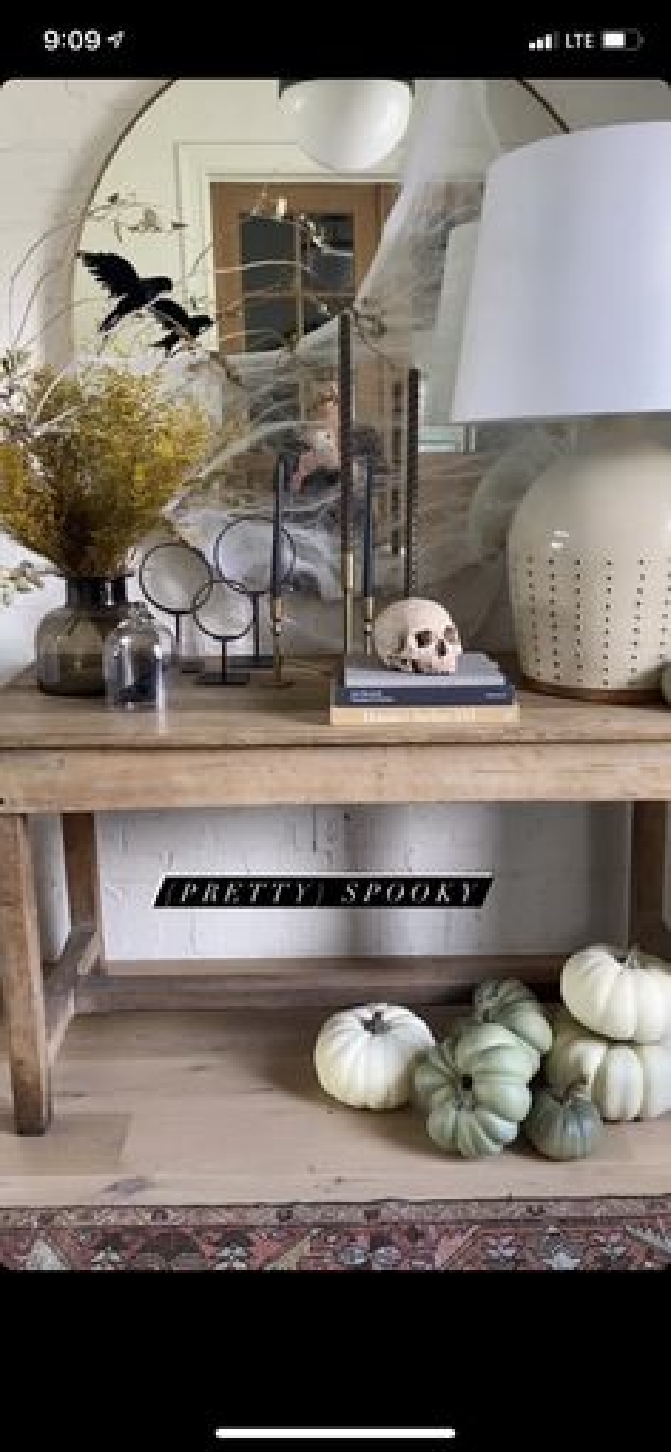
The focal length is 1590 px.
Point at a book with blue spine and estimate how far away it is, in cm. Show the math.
Pixel: (425, 689)
Opposite edges: (334, 689), (513, 686)
Span in the image = √((513 - 334)² + (689 - 686)²) = 179 px
Real span ≈ 28.9 cm
Distance = focal length × real span / span in the image = 1590 × 28.9 / 179 = 256.7 cm
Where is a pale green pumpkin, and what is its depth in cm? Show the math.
Pixel: (476, 1089)
Opposite edges: (453, 1149), (498, 1024)
Span in the image = √((498 - 453)² + (1149 - 1024)²) = 133 px
Real span ≈ 22.4 cm
Distance = focal length × real span / span in the image = 1590 × 22.4 / 133 = 267.8 cm
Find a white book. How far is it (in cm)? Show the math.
Pixel: (433, 683)
Opposite edges: (345, 677), (501, 672)
Span in the image = √((501 - 345)² + (677 - 672)²) = 156 px
Real span ≈ 26.0 cm
Distance = focal length × real span / span in the image = 1590 × 26.0 / 156 = 265.0 cm
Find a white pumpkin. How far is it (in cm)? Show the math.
Pixel: (371, 1055)
Opposite edges: (322, 1086), (422, 1021)
Span in the image = √((422 - 322)² + (1086 - 1021)²) = 119 px
Real span ≈ 21.1 cm
Distance = focal length × real span / span in the image = 1590 × 21.1 / 119 = 281.9 cm
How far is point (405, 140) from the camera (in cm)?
296.5
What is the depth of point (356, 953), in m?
3.425
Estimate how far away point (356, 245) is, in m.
2.997
